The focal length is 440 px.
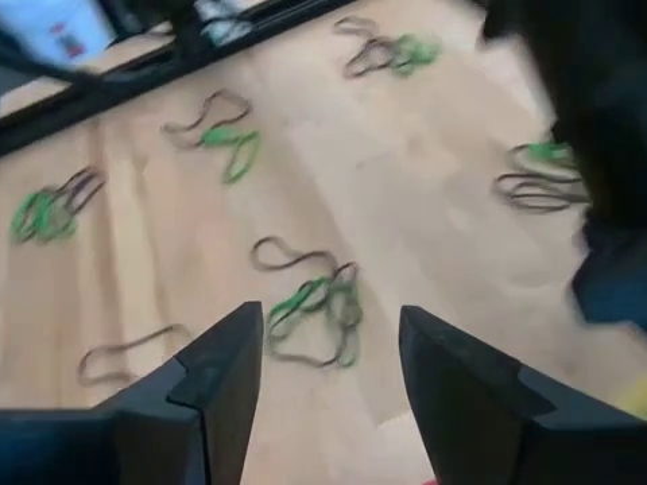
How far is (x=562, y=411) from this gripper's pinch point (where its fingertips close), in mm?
57

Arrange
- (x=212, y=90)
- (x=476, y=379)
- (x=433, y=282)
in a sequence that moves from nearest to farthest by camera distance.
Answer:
(x=476, y=379) → (x=433, y=282) → (x=212, y=90)

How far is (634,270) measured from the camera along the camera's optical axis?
146 mm

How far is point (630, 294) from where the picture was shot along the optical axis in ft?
0.48

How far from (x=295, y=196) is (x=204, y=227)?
0.11m

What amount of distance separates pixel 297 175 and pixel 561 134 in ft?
1.03

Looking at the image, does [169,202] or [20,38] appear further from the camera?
[20,38]

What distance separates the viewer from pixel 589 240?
207 mm

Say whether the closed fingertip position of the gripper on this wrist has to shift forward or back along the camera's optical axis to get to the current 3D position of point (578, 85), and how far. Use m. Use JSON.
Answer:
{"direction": "forward", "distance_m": 0.079}

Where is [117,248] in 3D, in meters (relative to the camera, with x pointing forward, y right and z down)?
(0.476, -0.232, 0.007)

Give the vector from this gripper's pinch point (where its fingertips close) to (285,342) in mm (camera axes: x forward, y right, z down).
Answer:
(268, -37, 68)

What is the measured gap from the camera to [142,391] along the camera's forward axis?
6.0 centimetres

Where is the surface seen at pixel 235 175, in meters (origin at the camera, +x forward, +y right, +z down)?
(0.505, -0.104, -0.078)

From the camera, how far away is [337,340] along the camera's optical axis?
14.59 inches

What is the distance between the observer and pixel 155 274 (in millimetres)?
446

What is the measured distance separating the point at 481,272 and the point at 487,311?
3.6 centimetres

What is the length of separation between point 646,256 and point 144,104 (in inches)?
25.08

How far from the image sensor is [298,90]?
571mm

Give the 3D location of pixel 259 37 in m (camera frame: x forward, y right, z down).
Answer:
(0.651, -0.097, -0.309)

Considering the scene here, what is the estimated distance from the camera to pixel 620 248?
6.33 inches

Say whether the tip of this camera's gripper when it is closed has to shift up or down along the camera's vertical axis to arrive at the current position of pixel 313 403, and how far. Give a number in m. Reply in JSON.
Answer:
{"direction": "down", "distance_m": 0.108}

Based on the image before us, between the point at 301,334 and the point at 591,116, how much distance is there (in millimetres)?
266

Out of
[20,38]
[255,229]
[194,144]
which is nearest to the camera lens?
[255,229]

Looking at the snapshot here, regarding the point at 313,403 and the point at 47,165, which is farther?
the point at 47,165

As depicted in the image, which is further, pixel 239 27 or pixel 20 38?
pixel 20 38

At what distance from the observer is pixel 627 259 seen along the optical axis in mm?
150

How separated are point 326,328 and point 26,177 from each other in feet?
1.63
